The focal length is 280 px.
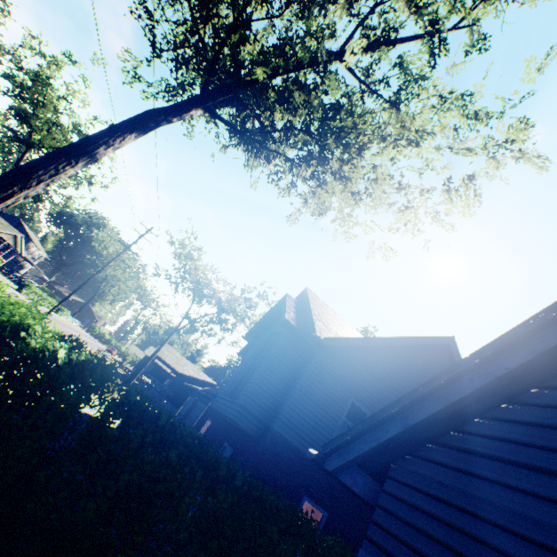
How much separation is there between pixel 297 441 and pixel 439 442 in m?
7.23

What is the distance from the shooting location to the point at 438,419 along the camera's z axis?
3242mm

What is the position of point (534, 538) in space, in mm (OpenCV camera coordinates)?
(1955, 1990, 2178)

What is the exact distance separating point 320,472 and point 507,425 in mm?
8343

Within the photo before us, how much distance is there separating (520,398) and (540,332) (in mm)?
766

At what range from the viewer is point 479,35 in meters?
9.37

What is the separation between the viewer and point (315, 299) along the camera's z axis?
1621 centimetres

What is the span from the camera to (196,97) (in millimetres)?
7448

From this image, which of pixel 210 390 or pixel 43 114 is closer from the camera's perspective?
pixel 210 390

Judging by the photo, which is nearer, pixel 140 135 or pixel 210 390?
pixel 140 135

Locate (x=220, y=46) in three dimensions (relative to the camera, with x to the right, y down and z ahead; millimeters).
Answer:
(-1398, -5626, 6904)

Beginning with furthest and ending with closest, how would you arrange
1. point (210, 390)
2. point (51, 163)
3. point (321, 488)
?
point (210, 390), point (321, 488), point (51, 163)

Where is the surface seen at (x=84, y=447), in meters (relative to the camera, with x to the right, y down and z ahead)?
(-3.19, 2.79, 4.68)

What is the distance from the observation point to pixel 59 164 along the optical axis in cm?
565

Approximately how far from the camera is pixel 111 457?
4.91 meters

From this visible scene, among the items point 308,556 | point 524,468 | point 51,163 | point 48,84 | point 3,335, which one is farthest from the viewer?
point 48,84

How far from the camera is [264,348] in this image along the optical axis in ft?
47.7

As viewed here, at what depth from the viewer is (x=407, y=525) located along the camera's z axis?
9.65 feet

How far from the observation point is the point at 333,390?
10.5 meters

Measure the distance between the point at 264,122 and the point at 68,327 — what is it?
52.0m

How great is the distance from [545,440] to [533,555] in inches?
34.8

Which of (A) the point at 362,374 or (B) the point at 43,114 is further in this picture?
(B) the point at 43,114

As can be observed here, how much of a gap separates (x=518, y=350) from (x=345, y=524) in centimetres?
988
